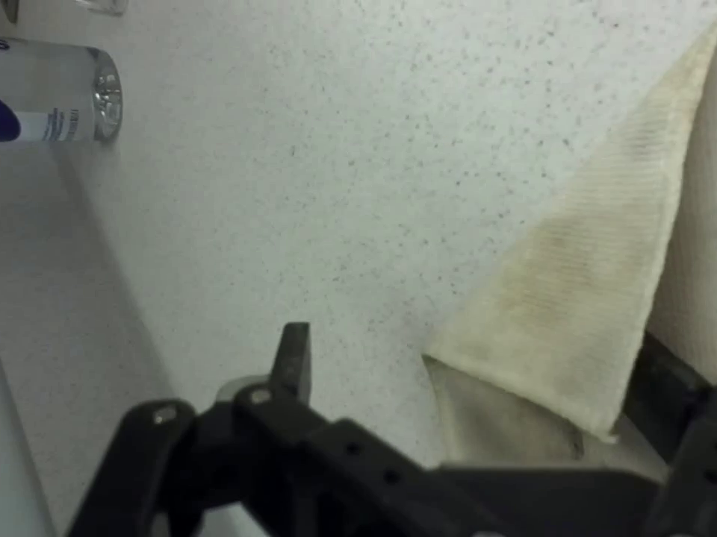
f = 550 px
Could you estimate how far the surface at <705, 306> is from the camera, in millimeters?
about 159 millimeters
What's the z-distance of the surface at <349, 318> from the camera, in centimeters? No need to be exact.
about 27 centimeters
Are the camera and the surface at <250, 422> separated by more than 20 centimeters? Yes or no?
no
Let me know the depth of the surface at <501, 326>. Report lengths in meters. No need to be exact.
about 0.18 meters
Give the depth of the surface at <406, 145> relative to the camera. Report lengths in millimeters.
about 226 millimeters
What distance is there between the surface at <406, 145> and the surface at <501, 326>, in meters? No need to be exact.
about 0.09 meters
